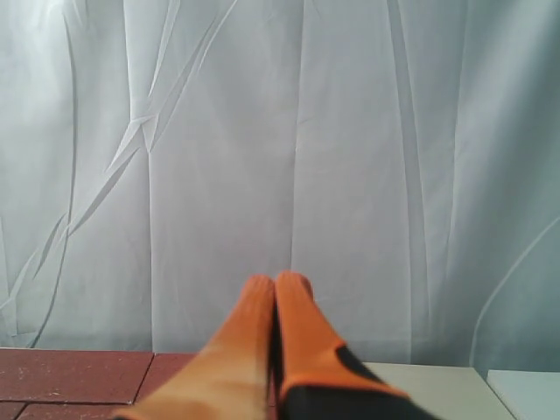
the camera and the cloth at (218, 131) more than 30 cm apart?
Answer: yes
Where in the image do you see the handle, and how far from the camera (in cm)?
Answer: This photo doesn't show any handle.
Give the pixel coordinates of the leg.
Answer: The camera can't see the leg from here.
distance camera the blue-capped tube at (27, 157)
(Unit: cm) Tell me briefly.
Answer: I don't see the blue-capped tube anywhere in the frame.
